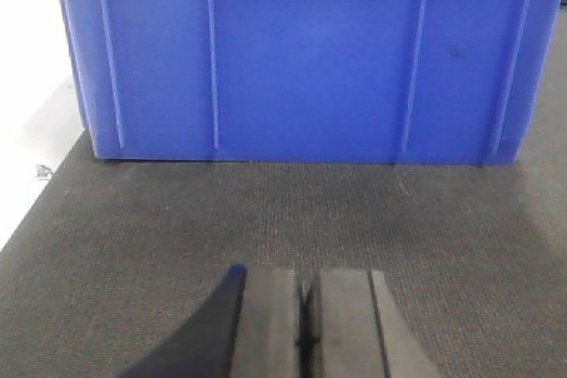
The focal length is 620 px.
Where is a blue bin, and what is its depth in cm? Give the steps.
Location: (354, 33)
Endpoints: (69, 34), (550, 34)
Size in the image = 550 − 69 = 481 px
Physical size ≈ 31.3 cm
Depth = focal length × physical size ÷ size in the image = 620 × 31.3 ÷ 481 = 40.3 cm
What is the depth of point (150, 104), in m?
0.42
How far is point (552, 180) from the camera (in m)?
0.45
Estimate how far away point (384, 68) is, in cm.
41.7
